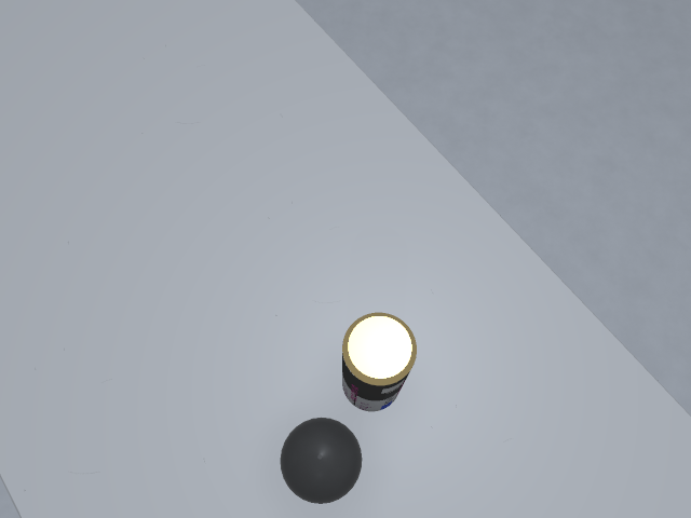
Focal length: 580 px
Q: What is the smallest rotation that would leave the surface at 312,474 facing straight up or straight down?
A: approximately 25 degrees
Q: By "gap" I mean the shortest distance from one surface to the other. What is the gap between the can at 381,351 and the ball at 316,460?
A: approximately 2.2 cm
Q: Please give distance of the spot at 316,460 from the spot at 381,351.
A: approximately 10.7 cm
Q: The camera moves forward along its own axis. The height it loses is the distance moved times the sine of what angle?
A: approximately 67 degrees
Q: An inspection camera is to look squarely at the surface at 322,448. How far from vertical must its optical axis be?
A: approximately 11 degrees
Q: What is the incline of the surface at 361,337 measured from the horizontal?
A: approximately 0 degrees
